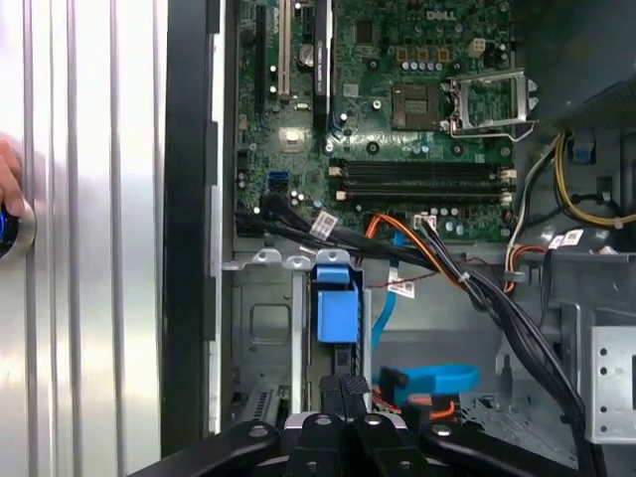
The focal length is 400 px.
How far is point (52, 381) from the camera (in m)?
0.36
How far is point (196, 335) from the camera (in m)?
0.19
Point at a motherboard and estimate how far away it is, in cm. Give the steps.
Pixel: (397, 109)
Endpoints: (237, 115), (514, 121)
Size in pixels = √((514 − 237)² + (121 − 115)²) = 277 px
Actual size ≈ 23.8 cm
Distance = focal length × actual size / size in pixels = 400 × 23.8 / 277 = 34.4 cm
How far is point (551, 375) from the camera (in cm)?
24.2
